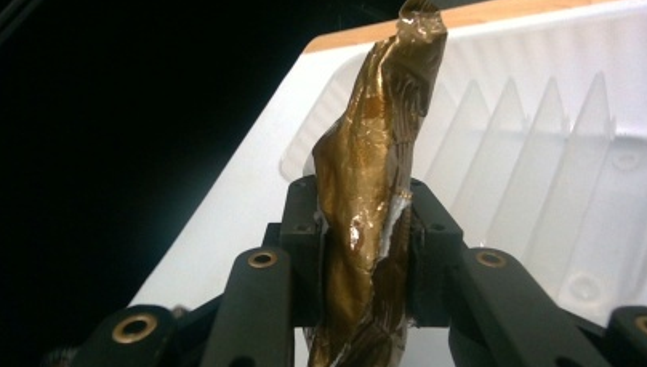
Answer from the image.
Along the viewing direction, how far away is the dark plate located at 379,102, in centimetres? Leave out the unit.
Dark plate not visible.
Find the gold bag and give the pixel.
370,201
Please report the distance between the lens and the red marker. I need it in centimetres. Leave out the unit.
Can't see any red marker.
Does this frame include the ribbed tray? Yes or no?
Yes.
